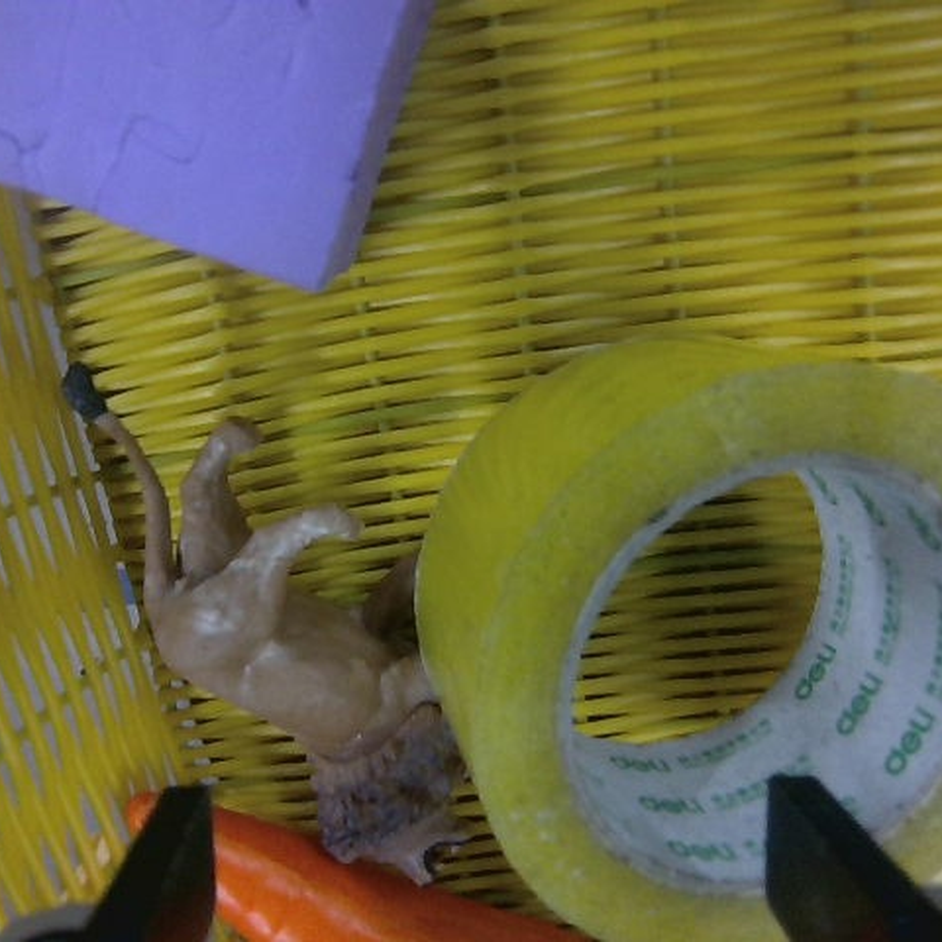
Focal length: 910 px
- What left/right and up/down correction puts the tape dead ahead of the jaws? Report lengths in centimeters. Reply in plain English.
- For the TCP to aim directly at the tape, the required in-plane correction is 8.1 centimetres to the right and 1.3 centimetres up.
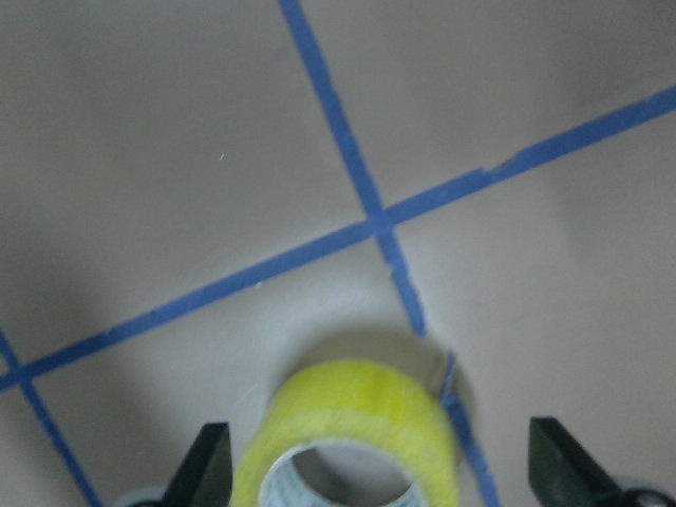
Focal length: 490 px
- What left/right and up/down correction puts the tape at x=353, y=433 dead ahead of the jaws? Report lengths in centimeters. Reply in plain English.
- For the TCP to aim directly at the tape at x=353, y=433, the required in-plane correction is 0.7 centimetres to the left and 2.3 centimetres down.
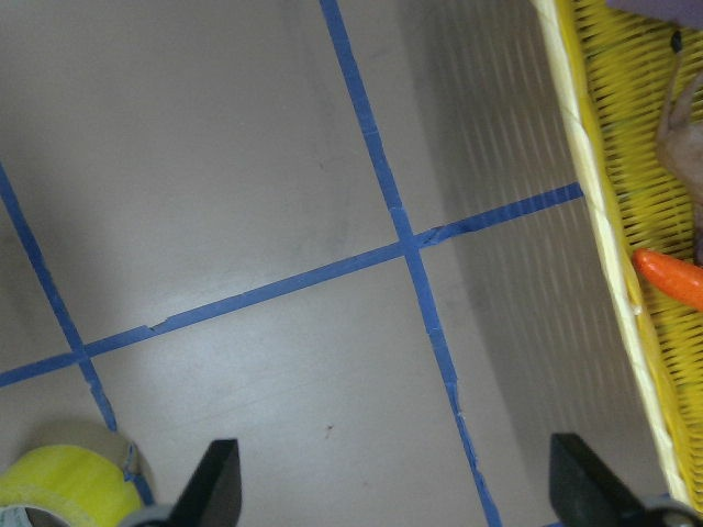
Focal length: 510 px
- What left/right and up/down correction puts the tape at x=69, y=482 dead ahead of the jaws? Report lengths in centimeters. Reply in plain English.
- For the TCP to aim directly at the tape at x=69, y=482, the required in-plane correction is 20.6 centimetres to the left and 10.8 centimetres down.
